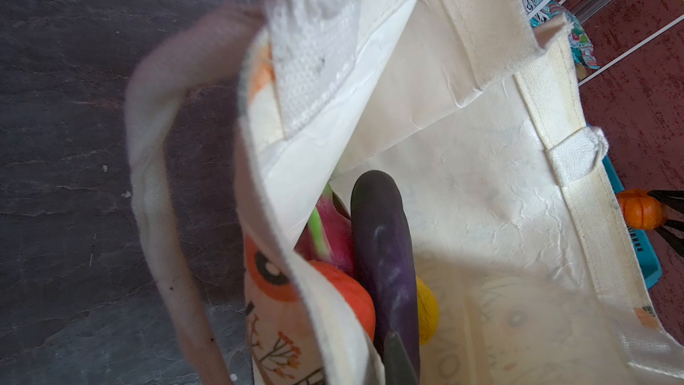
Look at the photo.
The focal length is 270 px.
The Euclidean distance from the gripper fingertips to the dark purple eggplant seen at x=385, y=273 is 11 centimetres.
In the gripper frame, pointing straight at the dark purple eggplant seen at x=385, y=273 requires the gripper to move down.
